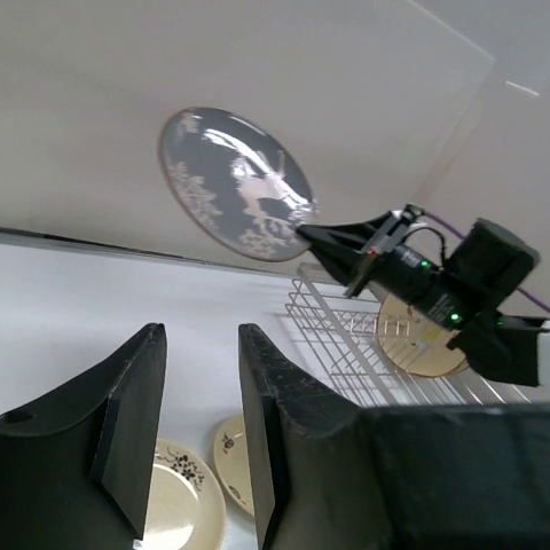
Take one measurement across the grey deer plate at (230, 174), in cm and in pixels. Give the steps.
Actual size ~ 20.4 cm
Edges: (171, 116), (305, 250)
Size in pixels = sqrt((305 - 171)**2 + (250 - 116)**2) = 190 px
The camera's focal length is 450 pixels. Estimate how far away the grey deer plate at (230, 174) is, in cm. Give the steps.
Distance = focal length * actual size / size in pixels = 450 * 20.4 / 190 = 48.3 cm
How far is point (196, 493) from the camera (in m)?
0.487
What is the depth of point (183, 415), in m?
0.572
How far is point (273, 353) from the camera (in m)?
0.113
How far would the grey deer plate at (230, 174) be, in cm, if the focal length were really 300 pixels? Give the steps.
Distance = focal length * actual size / size in pixels = 300 * 20.4 / 190 = 32.2 cm
